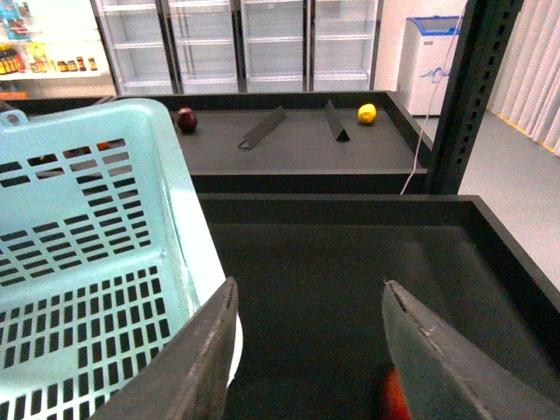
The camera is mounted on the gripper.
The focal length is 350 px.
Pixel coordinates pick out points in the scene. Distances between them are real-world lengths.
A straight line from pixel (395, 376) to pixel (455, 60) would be 705 millimeters long.
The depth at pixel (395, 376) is 80 millimeters.
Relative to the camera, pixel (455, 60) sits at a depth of 635 millimeters.
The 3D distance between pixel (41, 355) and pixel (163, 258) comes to 151 millimeters.
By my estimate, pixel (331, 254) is 705 millimeters from the camera.
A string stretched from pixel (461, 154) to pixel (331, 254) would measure 328 millimeters.
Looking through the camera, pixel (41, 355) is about 348 millimeters away.
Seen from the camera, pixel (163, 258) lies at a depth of 412 millimeters.
